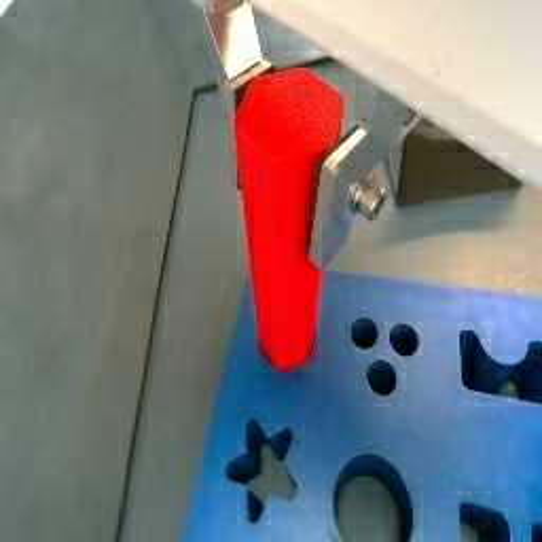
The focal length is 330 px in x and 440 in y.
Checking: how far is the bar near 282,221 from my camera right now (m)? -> 0.131 metres
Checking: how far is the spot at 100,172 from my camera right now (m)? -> 0.346 metres
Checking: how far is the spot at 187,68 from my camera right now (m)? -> 0.500 metres
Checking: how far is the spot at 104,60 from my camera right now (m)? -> 0.403 metres
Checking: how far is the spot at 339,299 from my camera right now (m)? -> 0.248 metres
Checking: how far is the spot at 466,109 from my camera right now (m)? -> 0.067 metres
